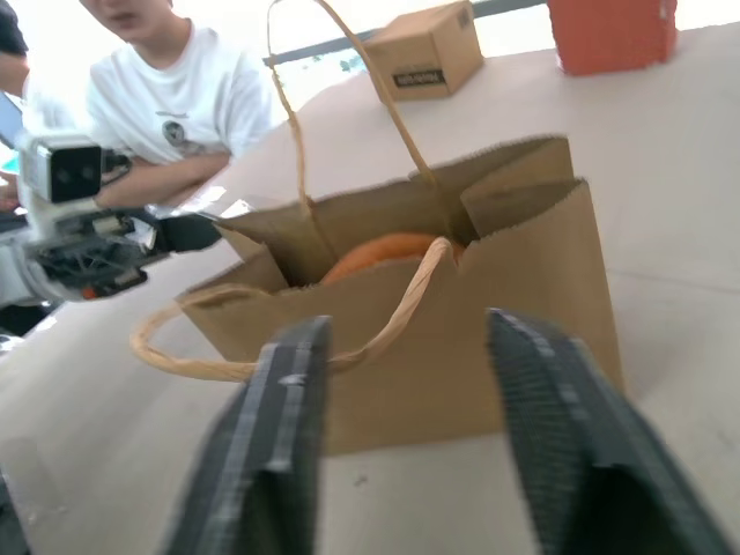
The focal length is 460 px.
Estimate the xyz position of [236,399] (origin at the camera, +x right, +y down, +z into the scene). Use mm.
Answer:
(-19, 18, 66)

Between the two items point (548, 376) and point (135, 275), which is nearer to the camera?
point (548, 376)

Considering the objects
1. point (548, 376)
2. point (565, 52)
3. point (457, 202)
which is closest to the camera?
point (548, 376)

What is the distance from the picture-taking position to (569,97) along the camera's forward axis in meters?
0.49

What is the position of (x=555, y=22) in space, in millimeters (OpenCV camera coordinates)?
(208, -278, 483)

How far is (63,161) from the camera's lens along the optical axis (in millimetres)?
299

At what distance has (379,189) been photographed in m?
0.23

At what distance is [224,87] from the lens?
3.053 feet

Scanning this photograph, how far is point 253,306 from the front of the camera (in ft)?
0.66

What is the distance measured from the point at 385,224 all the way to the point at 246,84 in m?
0.83

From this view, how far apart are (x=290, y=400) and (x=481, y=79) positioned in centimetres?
63.9

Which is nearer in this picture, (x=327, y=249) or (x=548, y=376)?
(x=548, y=376)

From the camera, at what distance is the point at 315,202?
0.25 metres

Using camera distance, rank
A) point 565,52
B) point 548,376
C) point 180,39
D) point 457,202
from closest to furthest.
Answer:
point 548,376 → point 457,202 → point 565,52 → point 180,39

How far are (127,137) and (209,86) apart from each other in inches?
9.05

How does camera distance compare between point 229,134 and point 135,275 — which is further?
point 229,134

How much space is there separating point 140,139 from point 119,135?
53 millimetres

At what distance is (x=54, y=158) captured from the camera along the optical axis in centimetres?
29.4

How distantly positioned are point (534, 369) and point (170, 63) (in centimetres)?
104.5

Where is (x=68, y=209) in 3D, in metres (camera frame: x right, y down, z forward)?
(-0.209, -0.048, 0.314)

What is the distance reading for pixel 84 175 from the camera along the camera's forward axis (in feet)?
1.01

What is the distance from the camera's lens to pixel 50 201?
30.3 centimetres

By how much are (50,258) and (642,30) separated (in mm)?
566
